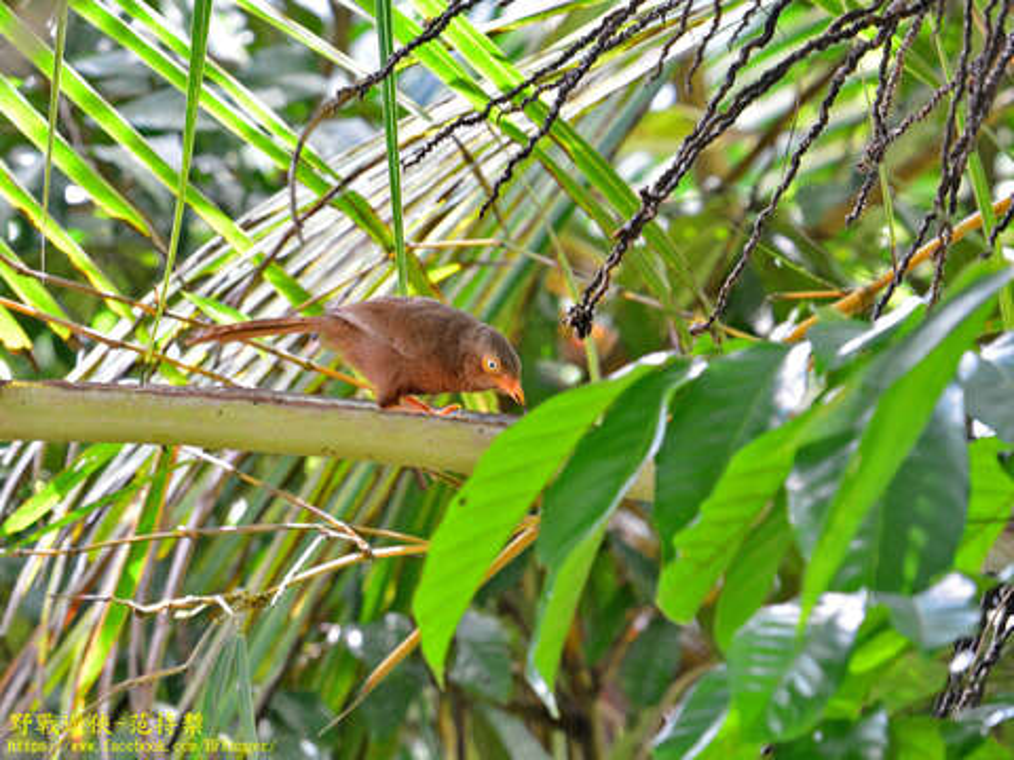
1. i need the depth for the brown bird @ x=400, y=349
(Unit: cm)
Around 158.8 cm.
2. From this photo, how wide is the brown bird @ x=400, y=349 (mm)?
89 mm, roughly.
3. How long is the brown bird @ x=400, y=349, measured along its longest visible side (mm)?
Roughly 257 mm at its longest.
